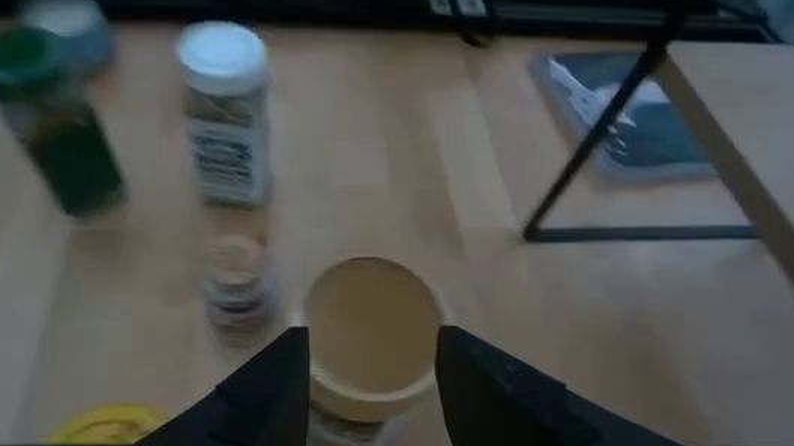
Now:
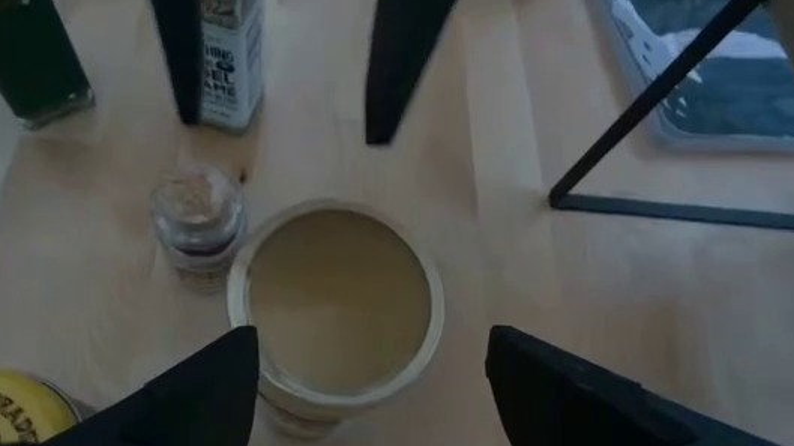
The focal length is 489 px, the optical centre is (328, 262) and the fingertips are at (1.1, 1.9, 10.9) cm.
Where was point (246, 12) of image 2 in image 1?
[259, 112]
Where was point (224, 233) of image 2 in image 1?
[258, 292]
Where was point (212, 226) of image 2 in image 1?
[250, 286]
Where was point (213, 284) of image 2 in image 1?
[249, 338]
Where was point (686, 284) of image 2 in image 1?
[648, 295]
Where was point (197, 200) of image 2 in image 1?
[237, 265]
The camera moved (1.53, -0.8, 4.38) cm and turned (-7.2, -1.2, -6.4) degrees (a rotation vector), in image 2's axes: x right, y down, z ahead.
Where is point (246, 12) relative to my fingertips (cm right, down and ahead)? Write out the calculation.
In image 1: (259, 112)
Lens distortion: small
Without the rotation = (259, 112) rotated by (7.2, 1.2, 6.4) degrees = (288, 36)
Shift in x = 288 - 246 = 42 px
Pixels from centre = 288 - 328 = -40 px
Depth = (focal length × move right - pixels from centre × move ahead) / shift = (489 × 1.53 - (-40) × 4.38) / 42 = (748.17 - (-175.2)) / 42 = 923.37 / 42 = 22.0 cm
Right of the camera = (x - centre x) × depth / focal length = (246 - 328) × 22.0 / 489 = -3.7 cm
Down from the camera = (y - centre y) × depth / focal length = (12 - 262) × 22.0 / 489 = -11.2 cm
From the fingertips = (right, down, depth) - fingertips = (-3.7, -11.2, 22.0) - (1.1, 1.9, 10.9) = (-4.8, -13.1, 11.1) cm
Between the fingers? no
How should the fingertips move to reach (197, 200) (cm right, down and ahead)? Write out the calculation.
In image 1: (237, 265)
Lens distortion: small
Without the rotation = (237, 265) rotated by (7.2, 1.2, 6.4) degrees = (251, 194)
Shift in x = 251 - 197 = 54 px
Pixels from centre = 251 - 328 = -77 px
Depth = (focal length × move right - pixels from centre × move ahead) / shift = (489 × 1.53 - (-77) × 4.38) / 54 = (748.17 - (-337.26)) / 54 = 1085.43 / 54 = 20.1 cm
Right of the camera = (x - centre x) × depth / focal length = (197 - 328) × 20.1 / 489 = -5.4 cm
Down from the camera = (y - centre y) × depth / focal length = (200 - 262) × 20.1 / 489 = -2.5 cm
From the fingertips = (right, down, depth) - fingertips = (-5.4, -2.5, 20.1) - (1.1, 1.9, 10.9) = (-6.5, -4.4, 9.2) cm
Between the fingers? no
